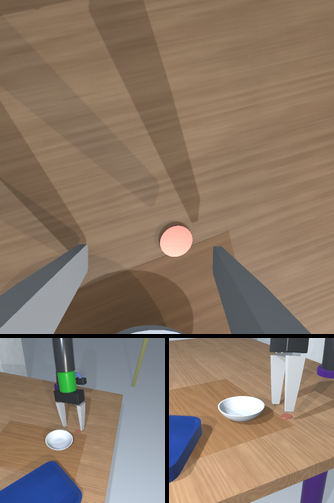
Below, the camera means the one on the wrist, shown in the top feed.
(1) Find the real distance, not the image one, between the coin seen at (175, 240) and the spot at (108, 317). Reply in plain English.
Solution: Straight line: 7.0 cm.
(2) Determine the distance from the spot at (253, 180) to the spot at (271, 163). Reply in plain English.
Solution: Approximately 1.7 cm.
(3) What is the distance between the camera and the coin seen at (175, 240)? Reply in plain English.
Solution: It's roughly 17.3 cm from the lens.
(4) Is the spot at (253, 180) less than 8.1 cm away from where the picture was taken?
Solution: No
